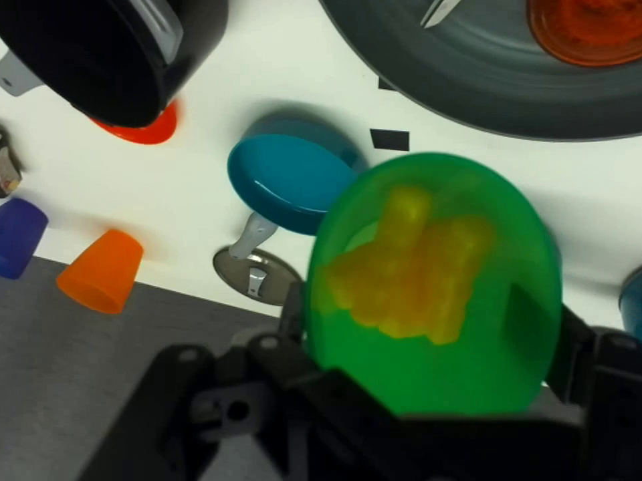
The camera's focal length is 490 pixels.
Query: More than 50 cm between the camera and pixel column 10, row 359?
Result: Yes.
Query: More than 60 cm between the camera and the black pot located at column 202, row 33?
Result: No.
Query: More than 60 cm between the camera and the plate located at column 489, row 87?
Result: No.
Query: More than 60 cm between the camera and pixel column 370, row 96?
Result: No.
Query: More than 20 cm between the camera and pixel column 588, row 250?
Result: Yes.
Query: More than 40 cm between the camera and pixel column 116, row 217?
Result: Yes.
